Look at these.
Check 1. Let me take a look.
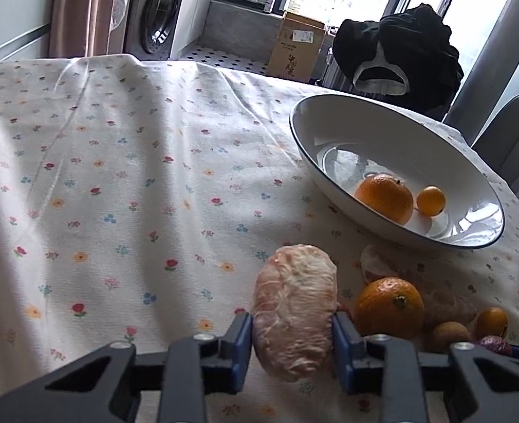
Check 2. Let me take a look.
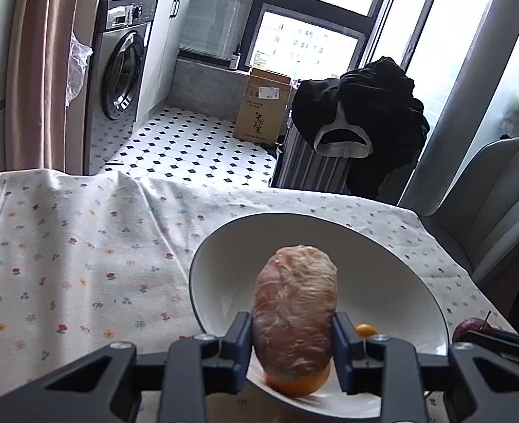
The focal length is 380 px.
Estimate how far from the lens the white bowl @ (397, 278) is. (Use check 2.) Roughly 32.6 cm.
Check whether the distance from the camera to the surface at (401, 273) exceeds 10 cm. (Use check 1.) Yes.
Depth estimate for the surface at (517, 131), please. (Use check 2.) Roughly 107.5 cm.
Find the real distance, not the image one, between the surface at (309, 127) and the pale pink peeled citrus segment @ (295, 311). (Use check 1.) Roughly 21.7 cm.
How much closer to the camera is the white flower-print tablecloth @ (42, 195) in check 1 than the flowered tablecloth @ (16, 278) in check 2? 3.3 cm.
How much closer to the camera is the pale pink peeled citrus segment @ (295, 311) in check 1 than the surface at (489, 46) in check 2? 84.5 cm.
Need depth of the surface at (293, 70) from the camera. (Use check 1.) Roughly 234.3 cm.
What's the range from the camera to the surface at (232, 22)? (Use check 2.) Roughly 248.7 cm.
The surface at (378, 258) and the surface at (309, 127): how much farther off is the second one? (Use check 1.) Roughly 8.3 cm.
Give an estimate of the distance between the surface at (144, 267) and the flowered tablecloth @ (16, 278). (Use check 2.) Roughly 10.7 cm.
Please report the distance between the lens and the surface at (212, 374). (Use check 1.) Roughly 9.4 cm.
